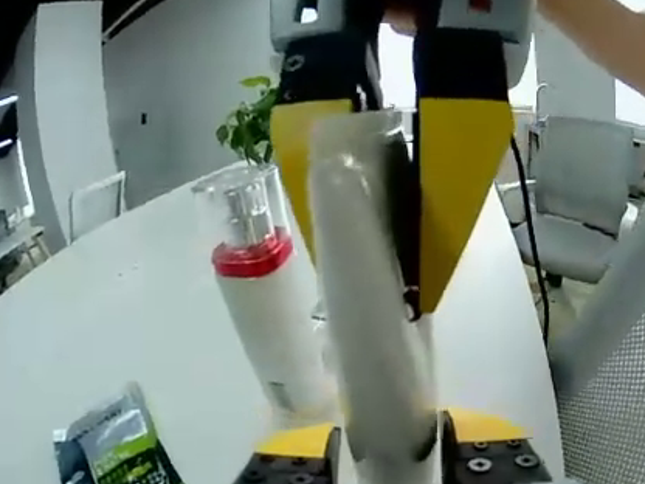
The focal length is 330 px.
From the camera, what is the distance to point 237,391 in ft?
0.78

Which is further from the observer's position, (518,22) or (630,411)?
(630,411)

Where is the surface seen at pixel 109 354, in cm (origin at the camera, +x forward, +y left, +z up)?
(30.1, 25.1, -12.0)

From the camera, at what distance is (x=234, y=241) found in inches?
6.18

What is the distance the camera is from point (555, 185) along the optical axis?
3.974ft

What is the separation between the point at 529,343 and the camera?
0.22 m

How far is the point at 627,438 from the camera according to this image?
0.11m

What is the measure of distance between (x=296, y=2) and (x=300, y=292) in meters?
0.14

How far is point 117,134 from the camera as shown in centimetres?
306.3

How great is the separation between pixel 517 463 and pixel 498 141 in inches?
3.04

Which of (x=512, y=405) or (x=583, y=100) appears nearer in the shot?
(x=512, y=405)

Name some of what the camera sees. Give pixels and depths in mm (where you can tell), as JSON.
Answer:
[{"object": "green-black sachet", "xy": [121, 475]}, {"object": "white bottle", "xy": [259, 303], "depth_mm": 162}, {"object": "slim white tube", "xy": [368, 329], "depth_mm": 71}, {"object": "white table", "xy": [92, 311]}]

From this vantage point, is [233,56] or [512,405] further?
[233,56]

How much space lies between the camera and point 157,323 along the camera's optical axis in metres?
0.35

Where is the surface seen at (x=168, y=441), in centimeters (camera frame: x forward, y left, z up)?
(19.4, 12.4, -14.4)

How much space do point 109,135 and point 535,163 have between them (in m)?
3.25

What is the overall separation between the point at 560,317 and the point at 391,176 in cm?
140.0

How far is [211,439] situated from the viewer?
19.5cm
